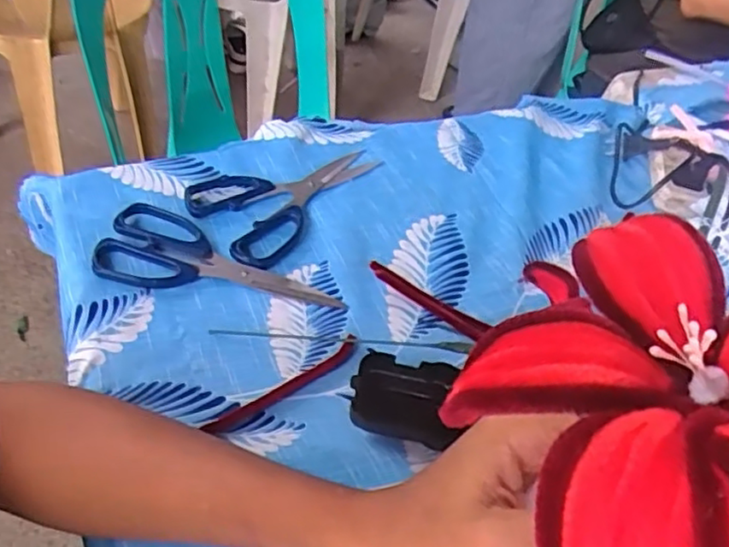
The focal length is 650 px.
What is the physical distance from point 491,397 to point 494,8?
135.4cm

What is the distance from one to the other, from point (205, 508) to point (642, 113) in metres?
0.643

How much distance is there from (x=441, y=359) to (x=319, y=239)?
0.144 m

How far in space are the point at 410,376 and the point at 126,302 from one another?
0.653 ft

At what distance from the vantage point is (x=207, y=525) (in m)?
0.291

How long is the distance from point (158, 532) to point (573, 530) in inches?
8.85

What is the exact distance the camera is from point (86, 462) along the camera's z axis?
0.970ft

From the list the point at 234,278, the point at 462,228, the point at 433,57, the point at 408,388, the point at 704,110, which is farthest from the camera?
the point at 433,57

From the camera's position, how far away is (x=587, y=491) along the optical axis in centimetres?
14.6

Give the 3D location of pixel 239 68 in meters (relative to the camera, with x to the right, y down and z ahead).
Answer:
(-0.342, -0.561, 1.751)

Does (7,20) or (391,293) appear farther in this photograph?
(7,20)

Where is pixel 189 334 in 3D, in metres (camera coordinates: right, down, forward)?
(-0.118, 0.041, 0.428)

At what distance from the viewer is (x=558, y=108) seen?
69.3 cm

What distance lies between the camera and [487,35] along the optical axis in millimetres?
1423

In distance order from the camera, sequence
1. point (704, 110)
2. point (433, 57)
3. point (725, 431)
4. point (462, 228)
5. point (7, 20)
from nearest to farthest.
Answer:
point (725, 431)
point (462, 228)
point (704, 110)
point (7, 20)
point (433, 57)

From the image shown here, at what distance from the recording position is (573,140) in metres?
0.665

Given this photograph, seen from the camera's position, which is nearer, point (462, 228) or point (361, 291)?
point (361, 291)

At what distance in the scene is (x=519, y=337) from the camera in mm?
183

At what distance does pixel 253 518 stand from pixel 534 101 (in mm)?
550

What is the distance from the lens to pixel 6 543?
936 millimetres

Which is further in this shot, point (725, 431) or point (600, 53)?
point (600, 53)

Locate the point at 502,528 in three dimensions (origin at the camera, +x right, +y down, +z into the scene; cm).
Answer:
(4.5, 8.3, 21.3)

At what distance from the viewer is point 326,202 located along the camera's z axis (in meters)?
0.535
